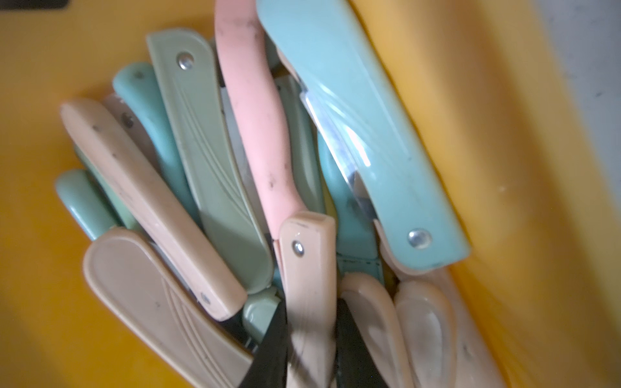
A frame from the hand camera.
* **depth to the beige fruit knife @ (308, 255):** 2.9 in
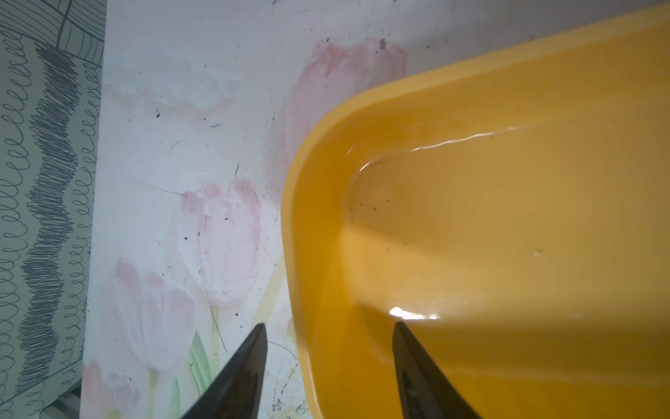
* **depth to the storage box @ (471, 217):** 5.5 in
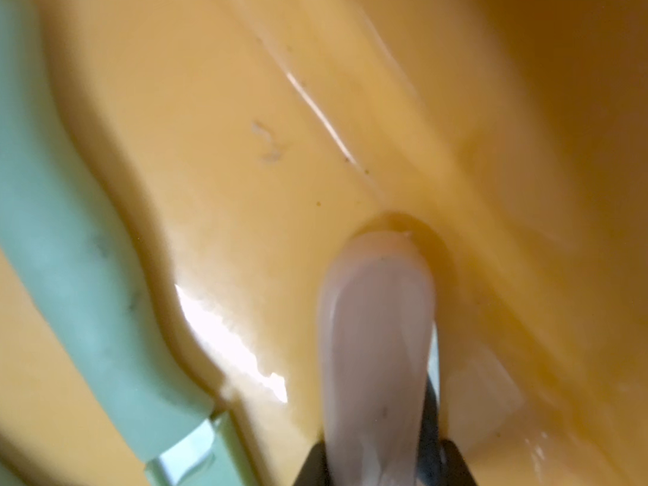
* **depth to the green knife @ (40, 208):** 2.9 in
